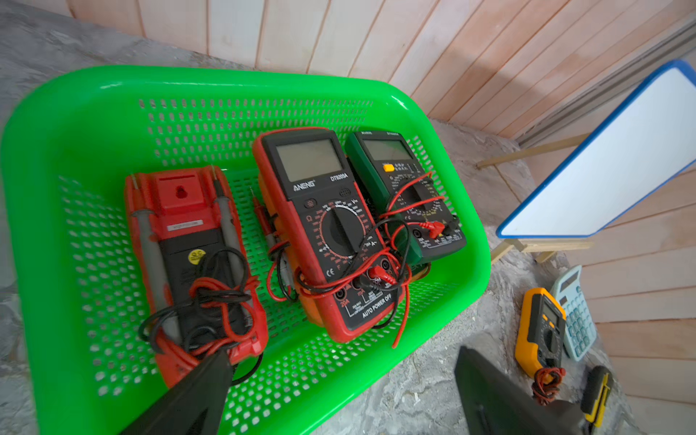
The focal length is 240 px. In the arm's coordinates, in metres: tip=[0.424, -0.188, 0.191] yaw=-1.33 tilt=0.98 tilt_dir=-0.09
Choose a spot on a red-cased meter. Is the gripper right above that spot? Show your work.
Red-cased meter: pixel (182, 210)
Spot straight below the gripper: (267, 350)
Gap right in the image ~ -0.088 m
Gap up in the image ~ 0.099 m
Image right, in the arm's axes = (cos(yaw), sin(yaw)) = (cos(-1.33), sin(-1.33)) = (0.238, -0.971)
Image up, in the arm's axes = (-sin(yaw), cos(yaw)) = (0.971, 0.238)
Move = gap right * image right + gap up * image up = -0.088 * (0.238, -0.971) + 0.099 * (0.971, 0.238) = (0.075, 0.109) m
New position = tip + move = (0.424, -0.188) + (0.075, 0.109) = (0.499, -0.079) m
Length of the move = sqrt(0.075**2 + 0.109**2) = 0.132 m
Lined up (within 0.02 m)? 0.132 >= 0.02, so no
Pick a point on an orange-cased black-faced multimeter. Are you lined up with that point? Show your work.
Orange-cased black-faced multimeter: pixel (310, 192)
Spot straight below the gripper: (267, 350)
Gap right in the image ~ 0.008 m
Gap up in the image ~ 0.118 m
Image right, in the arm's axes = (cos(yaw), sin(yaw)) = (cos(-1.33), sin(-1.33)) = (0.238, -0.971)
Image up, in the arm's axes = (-sin(yaw), cos(yaw)) = (0.971, 0.238)
Move = gap right * image right + gap up * image up = 0.008 * (0.238, -0.971) + 0.118 * (0.971, 0.238) = (0.116, 0.020) m
New position = tip + move = (0.424, -0.188) + (0.116, 0.020) = (0.540, -0.168) m
Length of the move = sqrt(0.116**2 + 0.020**2) = 0.118 m
Lined up (within 0.02 m)? 0.118 >= 0.02, so no
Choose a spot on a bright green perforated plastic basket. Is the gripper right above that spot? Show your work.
Bright green perforated plastic basket: pixel (110, 123)
Spot straight below the gripper: (267, 350)
Gap right in the image ~ -0.143 m
Gap up in the image ~ 0.145 m
Image right, in the arm's axes = (cos(yaw), sin(yaw)) = (cos(-1.33), sin(-1.33)) = (0.238, -0.971)
Image up, in the arm's axes = (-sin(yaw), cos(yaw)) = (0.971, 0.238)
Move = gap right * image right + gap up * image up = -0.143 * (0.238, -0.971) + 0.145 * (0.971, 0.238) = (0.107, 0.173) m
New position = tip + move = (0.424, -0.188) + (0.107, 0.173) = (0.531, -0.015) m
Length of the move = sqrt(0.107**2 + 0.173**2) = 0.203 m
Lined up (within 0.02 m)? 0.203 >= 0.02, so no
